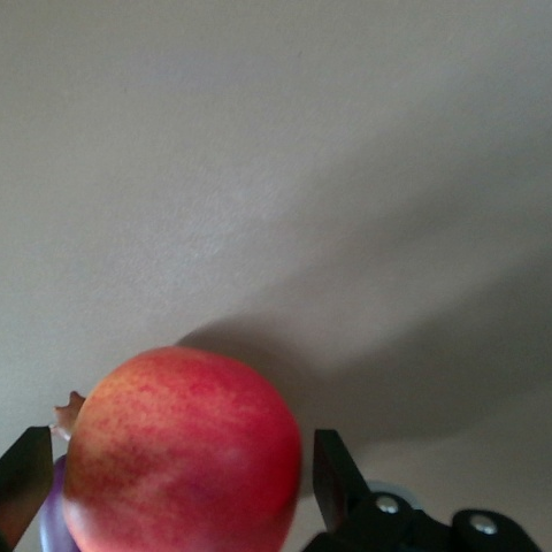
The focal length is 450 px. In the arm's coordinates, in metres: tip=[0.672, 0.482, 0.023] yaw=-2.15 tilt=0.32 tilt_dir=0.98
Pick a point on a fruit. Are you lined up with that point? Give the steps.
Fruit: pixel (185, 449)
Spot straight below the gripper: (187, 439)
Gap right in the picture ~ 0.012 m
Gap up in the picture ~ 0.014 m (measured parallel to the ground, though from here the point appears below the landing spot)
Picture right, in the arm's axes = (cos(yaw), sin(yaw)) = (cos(-2.15), sin(-2.15)) = (-0.547, -0.837)
Picture up, in the arm's axes = (-sin(yaw), cos(yaw)) = (0.837, -0.547)
Move = gap right * picture right + gap up * picture up = 0.012 * (-0.547, -0.837) + 0.014 * (0.837, -0.547) = (0.005, -0.018) m
Goal = tip + move = (0.672, 0.482) + (0.005, -0.018) = (0.677, 0.464) m
Distance to move = sqrt(0.005**2 + (-0.018)**2) = 0.019 m
Lined up (within 0.02 m)? 0.019 < 0.02, so yes
